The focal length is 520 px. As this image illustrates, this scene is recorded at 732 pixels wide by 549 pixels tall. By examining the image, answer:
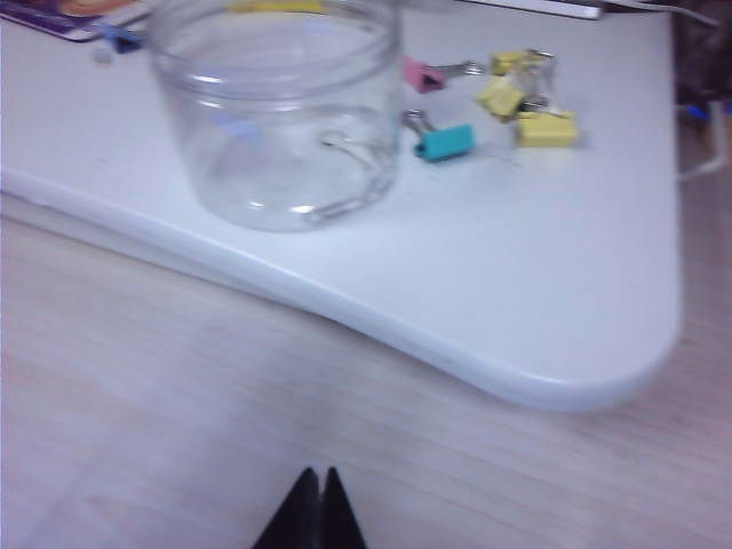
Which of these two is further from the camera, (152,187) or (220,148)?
(152,187)

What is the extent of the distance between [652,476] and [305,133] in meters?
0.190

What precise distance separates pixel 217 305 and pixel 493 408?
0.142 m

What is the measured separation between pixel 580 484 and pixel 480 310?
8.2 centimetres

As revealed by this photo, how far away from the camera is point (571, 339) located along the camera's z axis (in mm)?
176

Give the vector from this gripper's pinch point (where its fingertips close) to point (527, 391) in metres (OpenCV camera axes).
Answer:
(0.059, 0.001, 0.073)

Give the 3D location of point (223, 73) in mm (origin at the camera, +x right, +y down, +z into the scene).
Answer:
(-50, -67, 176)

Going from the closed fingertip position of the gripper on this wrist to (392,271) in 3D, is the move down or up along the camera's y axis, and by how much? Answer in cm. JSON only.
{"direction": "up", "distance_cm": 3.8}

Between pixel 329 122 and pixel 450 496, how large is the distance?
0.150 metres

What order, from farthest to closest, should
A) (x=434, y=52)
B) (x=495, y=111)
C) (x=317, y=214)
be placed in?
(x=434, y=52)
(x=495, y=111)
(x=317, y=214)

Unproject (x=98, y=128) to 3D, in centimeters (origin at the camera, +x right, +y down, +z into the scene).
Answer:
(-13.9, -7.3, 26.6)

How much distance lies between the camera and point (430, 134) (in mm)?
240

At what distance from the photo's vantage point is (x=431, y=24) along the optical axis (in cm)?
36.4

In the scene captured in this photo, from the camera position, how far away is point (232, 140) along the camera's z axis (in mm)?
196

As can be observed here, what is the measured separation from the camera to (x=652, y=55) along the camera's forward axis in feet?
1.092

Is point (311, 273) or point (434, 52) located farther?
point (434, 52)

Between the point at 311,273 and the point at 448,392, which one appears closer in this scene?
the point at 311,273

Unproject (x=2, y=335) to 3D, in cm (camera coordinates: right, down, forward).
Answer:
(-17.6, 3.0, 24.8)

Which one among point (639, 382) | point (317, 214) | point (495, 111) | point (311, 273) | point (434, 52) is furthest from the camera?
point (434, 52)

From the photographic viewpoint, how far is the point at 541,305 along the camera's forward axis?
7.34 inches

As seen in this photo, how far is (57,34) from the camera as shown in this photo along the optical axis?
34.1 centimetres

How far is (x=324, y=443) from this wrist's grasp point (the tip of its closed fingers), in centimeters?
12.2

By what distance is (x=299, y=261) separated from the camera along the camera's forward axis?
20.1cm

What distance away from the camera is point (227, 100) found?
0.180 m

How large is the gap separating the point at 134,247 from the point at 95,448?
9.6 centimetres

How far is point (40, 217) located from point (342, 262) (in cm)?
17.8

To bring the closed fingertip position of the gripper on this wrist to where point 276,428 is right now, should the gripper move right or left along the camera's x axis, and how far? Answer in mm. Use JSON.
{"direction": "left", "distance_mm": 31}
